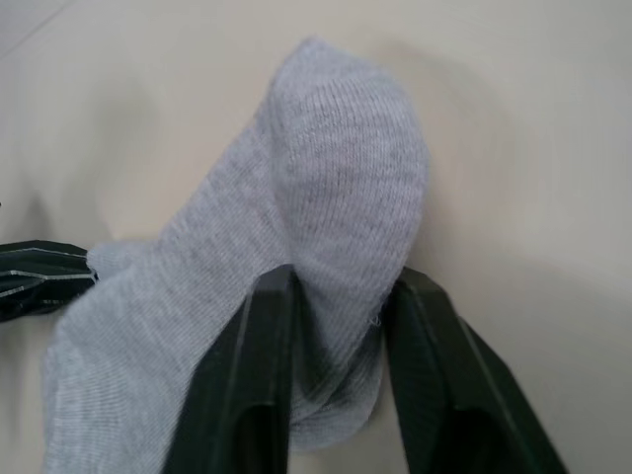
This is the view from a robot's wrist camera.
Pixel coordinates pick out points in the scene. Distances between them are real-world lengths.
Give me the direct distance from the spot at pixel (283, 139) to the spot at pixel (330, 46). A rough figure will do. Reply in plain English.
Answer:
Straight-line distance, the spot at pixel (283, 139) to the spot at pixel (330, 46): 3 centimetres.
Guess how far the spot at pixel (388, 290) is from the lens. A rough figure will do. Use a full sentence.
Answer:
The estimated depth of the spot at pixel (388, 290) from the camera is 8 centimetres.
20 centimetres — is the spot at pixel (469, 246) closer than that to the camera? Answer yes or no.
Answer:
Yes
